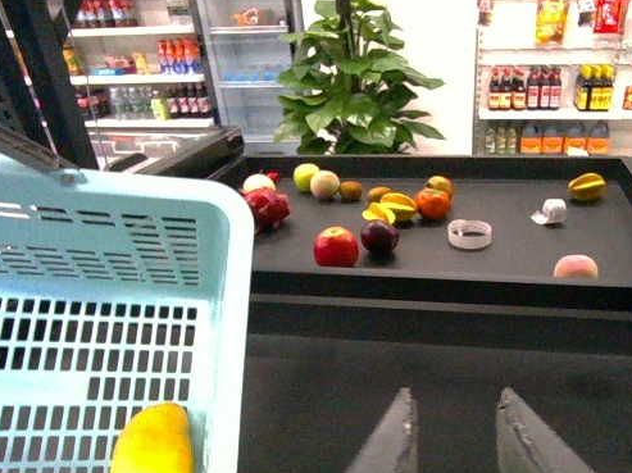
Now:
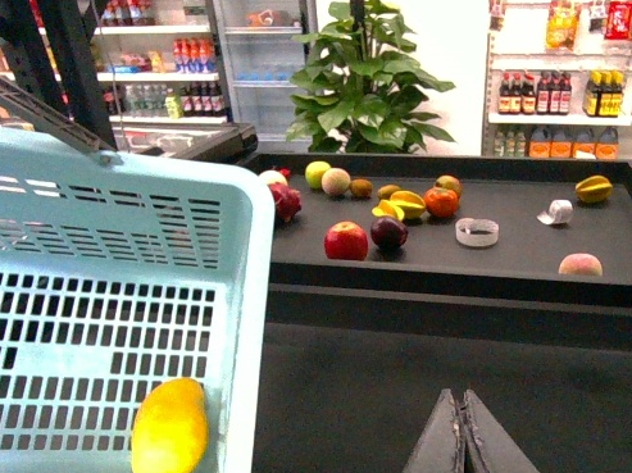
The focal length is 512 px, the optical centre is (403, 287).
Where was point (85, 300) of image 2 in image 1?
[58, 323]
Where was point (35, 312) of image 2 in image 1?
[4, 336]
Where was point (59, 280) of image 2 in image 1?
[30, 302]
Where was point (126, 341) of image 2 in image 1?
[103, 365]
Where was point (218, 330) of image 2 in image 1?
[201, 349]
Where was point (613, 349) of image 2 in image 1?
[612, 354]
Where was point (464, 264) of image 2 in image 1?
[458, 268]
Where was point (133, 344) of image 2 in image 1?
[111, 367]
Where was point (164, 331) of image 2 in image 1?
[144, 353]
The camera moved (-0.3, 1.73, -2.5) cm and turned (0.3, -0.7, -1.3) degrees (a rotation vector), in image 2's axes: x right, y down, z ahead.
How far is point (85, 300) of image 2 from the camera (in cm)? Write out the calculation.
Same point in image 1: (58, 323)
Lens distortion: small
Corrected for the turn = (58, 323) rotated by (-0.3, 0.7, 1.3) degrees = (66, 318)
Disparity in x = 66 - 85 = -19 px
Pixels from centre = 66 - 403 = -337 px
Depth = (focal length * move right - pixels from centre * move ahead) / disparity = (512 * (-0.3) - (-337) * (-2.5)) / (-19) = (-153.6 - 842.5) / (-19) = -996.1 / (-19) = 52.4 cm
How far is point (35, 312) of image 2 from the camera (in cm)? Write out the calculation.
Same point in image 1: (4, 336)
Lens distortion: small
Corrected for the turn = (4, 336) rotated by (-0.3, 0.7, 1.3) degrees = (13, 329)
Disparity in x = 13 - 35 = -22 px
Pixels from centre = 13 - 403 = -390 px
Depth = (focal length * move right - pixels from centre * move ahead) / disparity = (512 * (-0.3) - (-390) * (-2.5)) / (-22) = (-153.6 - 975) / (-22) = -1128.6 / (-22) = 51.3 cm
